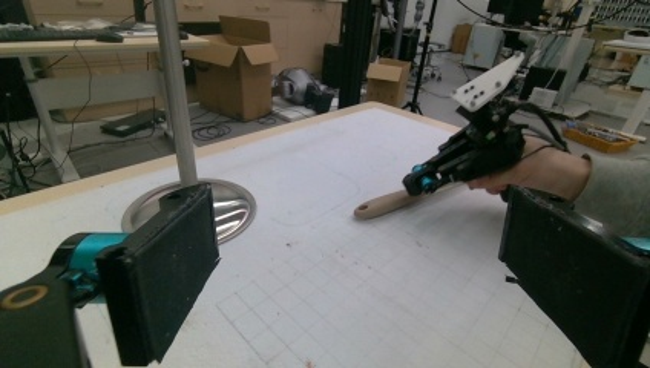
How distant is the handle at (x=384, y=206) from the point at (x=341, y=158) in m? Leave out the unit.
0.16
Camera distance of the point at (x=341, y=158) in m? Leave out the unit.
0.56
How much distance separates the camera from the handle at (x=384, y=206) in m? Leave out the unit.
0.42
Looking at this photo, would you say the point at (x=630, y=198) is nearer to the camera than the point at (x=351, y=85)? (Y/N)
Y
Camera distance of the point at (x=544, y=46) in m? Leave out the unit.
3.30
